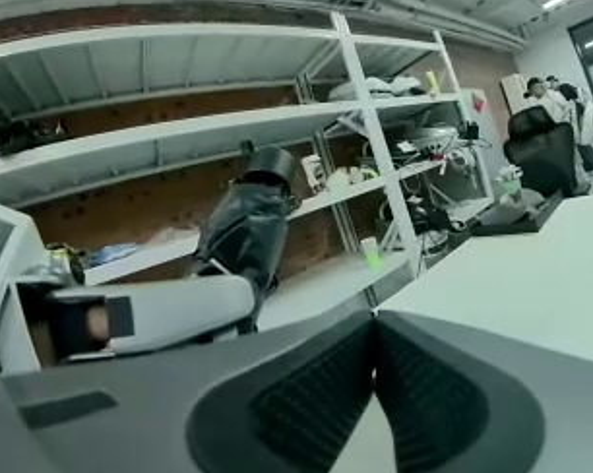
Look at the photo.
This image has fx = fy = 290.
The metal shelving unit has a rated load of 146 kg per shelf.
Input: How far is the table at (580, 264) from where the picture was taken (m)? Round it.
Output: 0.4 metres
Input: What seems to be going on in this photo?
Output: A robot gripper appears to be held over a white surface with its jaws nearly closed and nothing visibly gripped.
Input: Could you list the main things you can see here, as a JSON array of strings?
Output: ["gripper jaws", "robot arm", "metal shelving", "black office chair", "white tabletop", "cables", "people", "brick wall"]
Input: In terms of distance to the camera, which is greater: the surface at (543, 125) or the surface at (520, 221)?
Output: the surface at (543, 125)
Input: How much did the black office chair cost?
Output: I can't tell what the chair cost from a photo.
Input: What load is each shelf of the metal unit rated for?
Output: 146 kg
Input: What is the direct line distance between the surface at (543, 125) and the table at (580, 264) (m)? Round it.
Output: 1.6 metres
